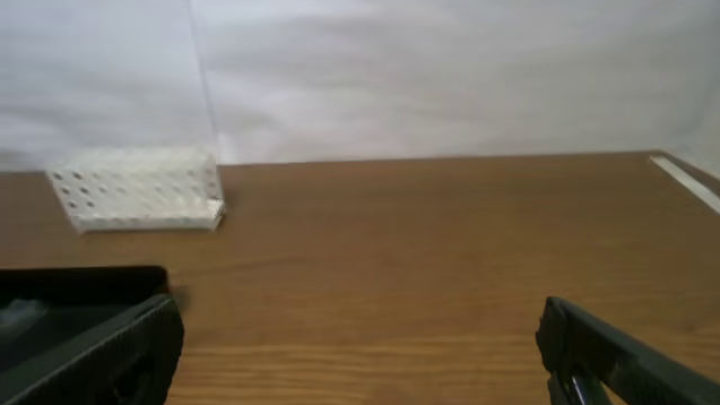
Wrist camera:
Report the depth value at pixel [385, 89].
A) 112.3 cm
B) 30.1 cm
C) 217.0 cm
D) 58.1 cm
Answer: D) 58.1 cm
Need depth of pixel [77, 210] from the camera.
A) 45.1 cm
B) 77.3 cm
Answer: A) 45.1 cm
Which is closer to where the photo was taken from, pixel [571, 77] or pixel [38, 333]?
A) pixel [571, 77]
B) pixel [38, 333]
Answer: B) pixel [38, 333]
